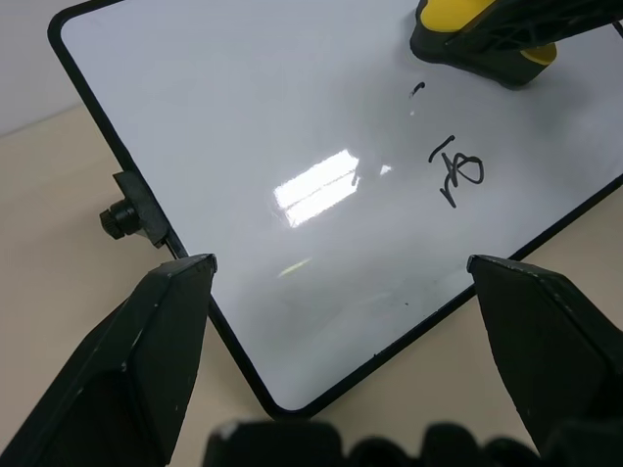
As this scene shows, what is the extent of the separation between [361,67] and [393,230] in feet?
0.265

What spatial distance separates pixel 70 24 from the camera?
16.4 centimetres

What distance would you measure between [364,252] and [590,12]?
129 millimetres

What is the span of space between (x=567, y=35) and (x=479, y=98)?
0.044 metres

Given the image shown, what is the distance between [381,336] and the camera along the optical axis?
0.532ft

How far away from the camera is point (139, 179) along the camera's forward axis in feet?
0.509

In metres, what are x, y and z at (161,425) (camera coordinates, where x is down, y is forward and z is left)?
(0.035, 0.069, 0.027)

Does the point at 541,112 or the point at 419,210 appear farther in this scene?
the point at 541,112

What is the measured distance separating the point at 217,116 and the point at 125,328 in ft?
0.403

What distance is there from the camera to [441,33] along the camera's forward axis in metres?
0.177

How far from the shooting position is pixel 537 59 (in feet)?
0.598

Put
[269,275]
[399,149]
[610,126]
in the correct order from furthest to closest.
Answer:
1. [610,126]
2. [399,149]
3. [269,275]

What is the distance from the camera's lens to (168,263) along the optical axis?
93 mm

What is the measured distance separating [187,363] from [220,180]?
9.5cm

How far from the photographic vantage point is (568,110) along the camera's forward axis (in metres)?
0.205

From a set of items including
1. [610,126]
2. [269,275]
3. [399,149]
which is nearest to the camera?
[269,275]

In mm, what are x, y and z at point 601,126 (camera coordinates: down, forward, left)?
(-58, 208, -158)

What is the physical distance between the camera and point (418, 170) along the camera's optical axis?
180 millimetres

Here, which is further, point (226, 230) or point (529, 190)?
point (529, 190)

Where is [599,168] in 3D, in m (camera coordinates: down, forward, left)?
(-0.034, 0.202, -0.152)

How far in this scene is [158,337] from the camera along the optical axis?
0.068 meters

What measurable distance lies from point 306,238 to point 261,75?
77mm

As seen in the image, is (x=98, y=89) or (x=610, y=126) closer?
(x=98, y=89)
